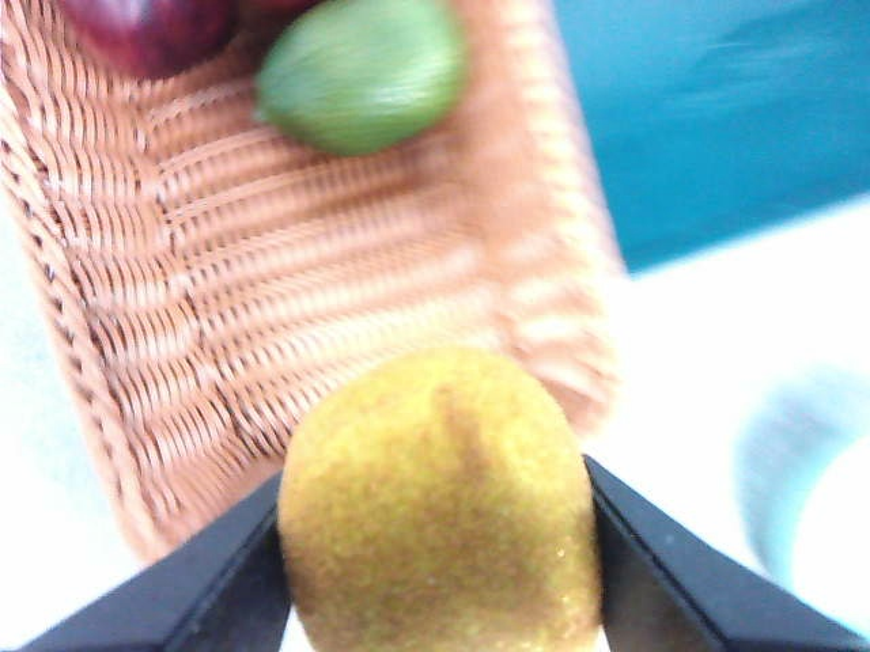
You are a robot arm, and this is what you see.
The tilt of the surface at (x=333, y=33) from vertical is 84 deg.
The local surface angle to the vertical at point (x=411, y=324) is 88 deg.
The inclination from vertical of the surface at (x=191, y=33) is 8 deg.
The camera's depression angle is 84 deg.
